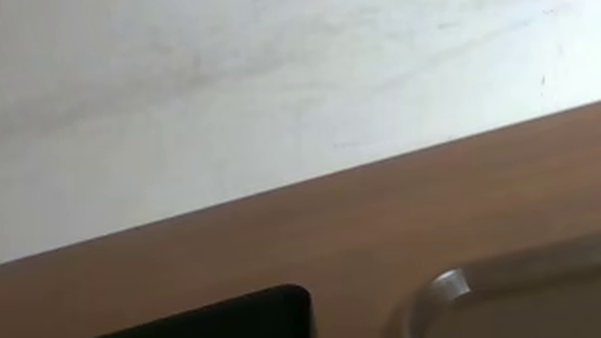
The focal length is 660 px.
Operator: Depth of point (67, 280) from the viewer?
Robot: I'd say 61.3 centimetres.
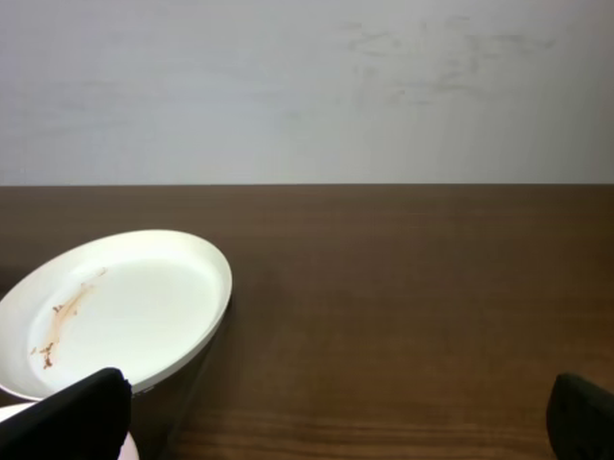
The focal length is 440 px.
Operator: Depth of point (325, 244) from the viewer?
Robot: I'd say 48.3 centimetres.
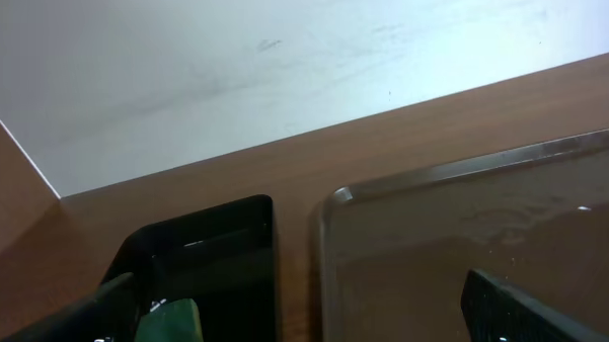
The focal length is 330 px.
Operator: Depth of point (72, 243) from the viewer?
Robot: I'd say 50.9 centimetres.
